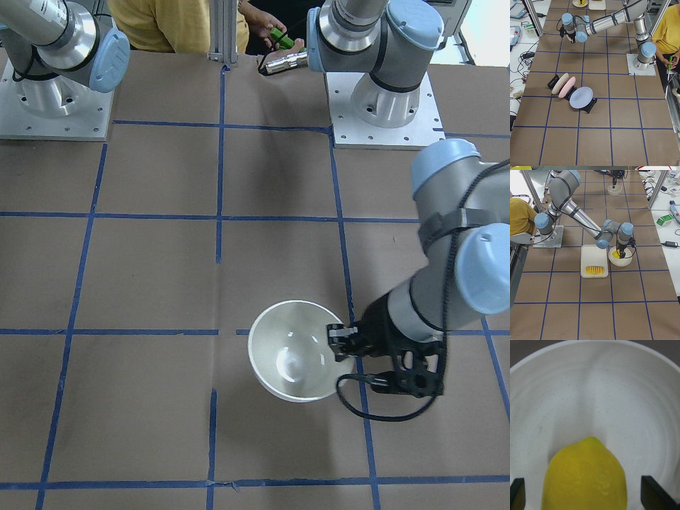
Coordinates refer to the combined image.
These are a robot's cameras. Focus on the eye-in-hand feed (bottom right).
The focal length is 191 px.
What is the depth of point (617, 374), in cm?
15.6
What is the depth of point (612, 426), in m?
0.17
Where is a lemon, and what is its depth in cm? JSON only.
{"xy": [585, 478], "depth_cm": 11.8}
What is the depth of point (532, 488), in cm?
17.3
